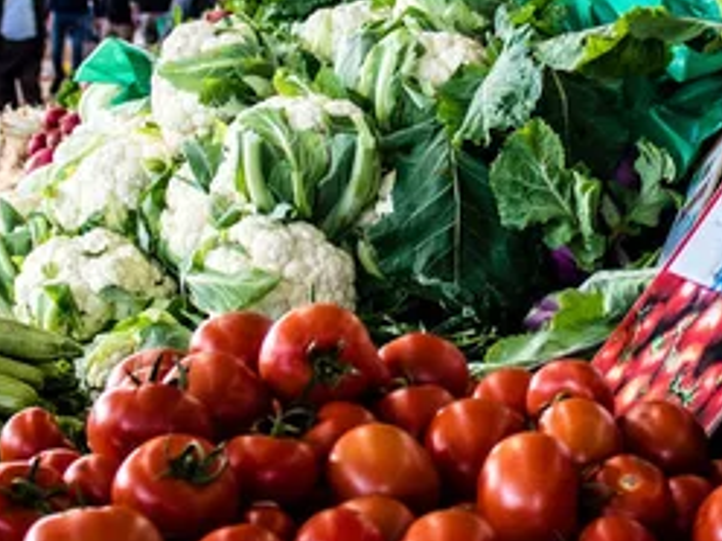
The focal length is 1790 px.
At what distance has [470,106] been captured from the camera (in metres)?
2.95

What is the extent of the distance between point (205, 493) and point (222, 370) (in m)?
0.22

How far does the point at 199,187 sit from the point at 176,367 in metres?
1.47

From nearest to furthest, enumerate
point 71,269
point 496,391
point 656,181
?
point 496,391 < point 656,181 < point 71,269

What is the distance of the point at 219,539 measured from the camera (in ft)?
5.23

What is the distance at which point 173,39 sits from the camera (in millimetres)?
4348

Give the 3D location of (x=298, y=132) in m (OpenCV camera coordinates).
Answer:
(-0.11, -0.24, 3.13)

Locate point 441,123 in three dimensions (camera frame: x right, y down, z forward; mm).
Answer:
(134, -246, 2986)

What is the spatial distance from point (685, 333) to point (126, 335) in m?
1.18

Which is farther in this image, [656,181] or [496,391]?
[656,181]

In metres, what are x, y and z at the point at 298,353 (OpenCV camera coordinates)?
(-0.06, 0.09, 1.88)

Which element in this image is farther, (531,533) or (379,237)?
(379,237)

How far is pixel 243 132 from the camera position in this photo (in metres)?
3.17

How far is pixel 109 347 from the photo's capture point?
2979 mm

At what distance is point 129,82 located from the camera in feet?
16.3

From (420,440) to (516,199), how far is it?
0.94 metres

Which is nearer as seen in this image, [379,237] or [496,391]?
[496,391]

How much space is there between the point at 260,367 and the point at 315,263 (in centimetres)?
100

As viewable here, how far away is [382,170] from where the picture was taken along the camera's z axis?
3086 mm

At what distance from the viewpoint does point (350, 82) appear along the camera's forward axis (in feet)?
11.1

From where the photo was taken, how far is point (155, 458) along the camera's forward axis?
165 centimetres

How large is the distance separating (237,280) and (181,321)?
0.86 feet

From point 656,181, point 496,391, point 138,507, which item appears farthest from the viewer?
point 656,181
